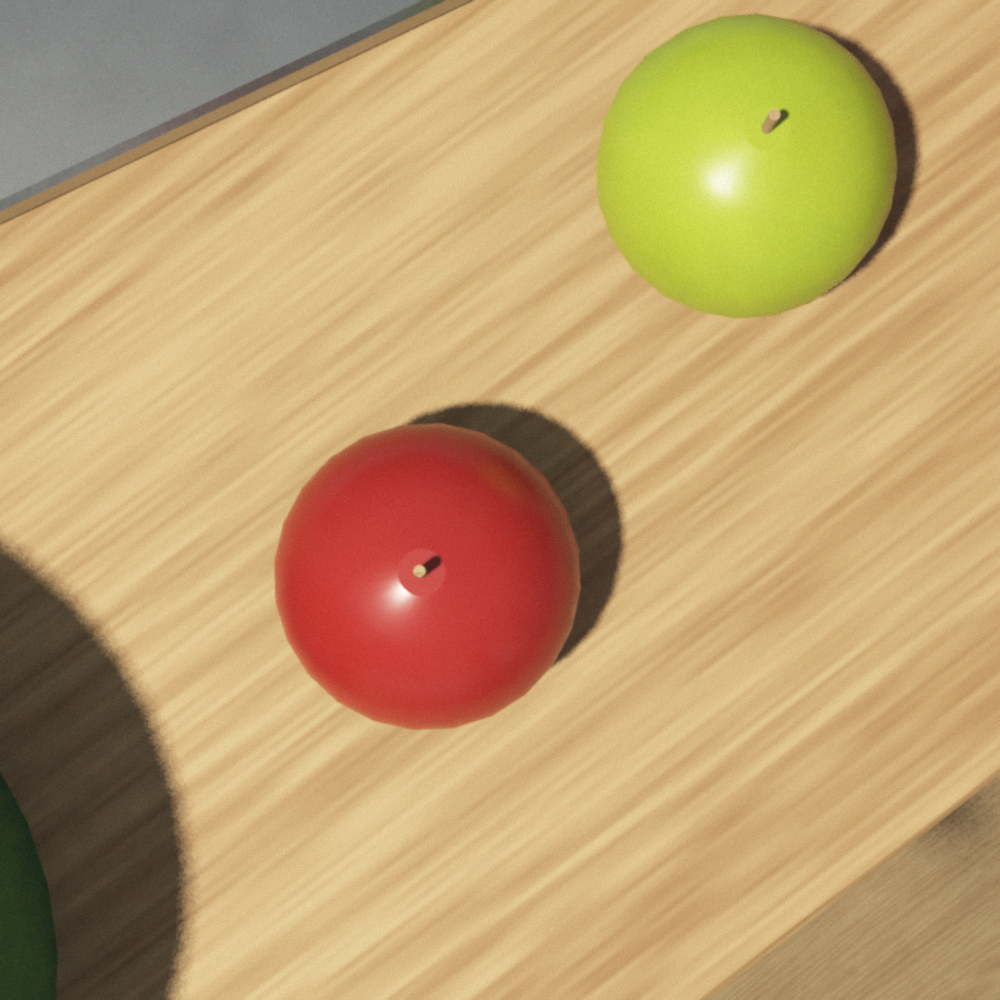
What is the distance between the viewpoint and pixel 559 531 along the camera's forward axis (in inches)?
14.84

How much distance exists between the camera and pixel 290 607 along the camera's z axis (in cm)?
37.4

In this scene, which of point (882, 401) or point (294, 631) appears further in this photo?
point (882, 401)

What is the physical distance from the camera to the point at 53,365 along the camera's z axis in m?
0.429

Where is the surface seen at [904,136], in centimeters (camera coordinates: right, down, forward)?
(10.7, -9.6, 43.4)

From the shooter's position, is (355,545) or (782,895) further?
(782,895)

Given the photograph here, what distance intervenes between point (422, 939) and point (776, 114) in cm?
22.0

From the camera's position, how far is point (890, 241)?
0.432 meters

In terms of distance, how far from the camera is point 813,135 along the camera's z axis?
367 mm

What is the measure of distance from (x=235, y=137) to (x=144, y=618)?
128 millimetres

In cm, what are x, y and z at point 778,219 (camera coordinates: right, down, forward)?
(6.2, -6.3, 36.9)

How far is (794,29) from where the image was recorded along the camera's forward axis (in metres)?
0.379

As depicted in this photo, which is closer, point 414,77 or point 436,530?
point 436,530

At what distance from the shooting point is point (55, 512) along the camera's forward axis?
0.426 m

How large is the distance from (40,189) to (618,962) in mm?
246

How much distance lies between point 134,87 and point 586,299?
0.421 ft

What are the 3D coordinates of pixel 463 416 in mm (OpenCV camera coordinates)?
(-9, -22, 428)

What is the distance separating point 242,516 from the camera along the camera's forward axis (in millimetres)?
426

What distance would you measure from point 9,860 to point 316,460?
0.124 meters

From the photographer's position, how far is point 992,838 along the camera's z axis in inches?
40.15

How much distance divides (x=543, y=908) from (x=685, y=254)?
16.9 cm
